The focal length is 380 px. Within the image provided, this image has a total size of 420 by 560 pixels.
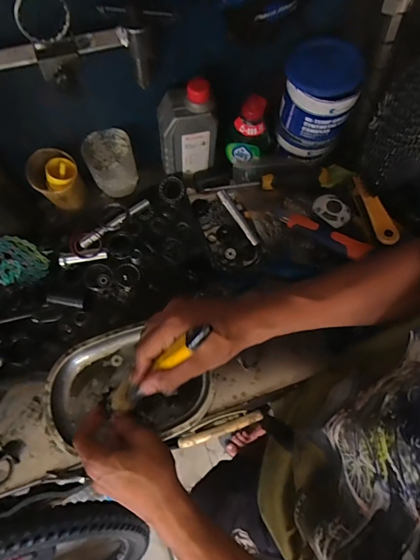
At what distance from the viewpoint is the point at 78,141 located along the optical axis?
1.894 feet

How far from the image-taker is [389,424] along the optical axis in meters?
0.27

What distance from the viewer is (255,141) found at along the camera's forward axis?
574mm

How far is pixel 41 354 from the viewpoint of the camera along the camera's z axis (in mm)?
534

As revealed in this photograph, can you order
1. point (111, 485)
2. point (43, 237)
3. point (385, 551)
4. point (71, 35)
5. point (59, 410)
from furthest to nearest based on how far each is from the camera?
1. point (43, 237)
2. point (59, 410)
3. point (71, 35)
4. point (111, 485)
5. point (385, 551)

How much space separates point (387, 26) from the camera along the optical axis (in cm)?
47.1

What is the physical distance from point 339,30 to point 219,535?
0.59 metres

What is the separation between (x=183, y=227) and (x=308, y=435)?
360mm

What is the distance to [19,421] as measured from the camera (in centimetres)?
51.1

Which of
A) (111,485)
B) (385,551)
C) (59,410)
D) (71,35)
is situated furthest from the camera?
(59,410)

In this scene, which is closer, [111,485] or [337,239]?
[111,485]

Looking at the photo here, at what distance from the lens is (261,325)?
399mm

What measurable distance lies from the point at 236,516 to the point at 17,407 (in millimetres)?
386

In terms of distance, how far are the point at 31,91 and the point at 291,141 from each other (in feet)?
1.22

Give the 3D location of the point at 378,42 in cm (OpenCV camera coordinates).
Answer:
(21.8, -30.8, 49.3)

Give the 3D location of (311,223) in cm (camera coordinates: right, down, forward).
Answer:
(15.5, -8.7, 58.0)

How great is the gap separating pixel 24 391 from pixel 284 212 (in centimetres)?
46.4

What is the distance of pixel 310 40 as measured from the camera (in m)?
0.51

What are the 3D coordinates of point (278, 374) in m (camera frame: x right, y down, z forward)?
(0.097, 0.133, 0.533)

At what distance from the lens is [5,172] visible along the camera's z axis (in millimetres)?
519

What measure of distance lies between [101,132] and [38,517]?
27.41 inches

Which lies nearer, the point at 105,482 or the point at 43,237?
the point at 105,482
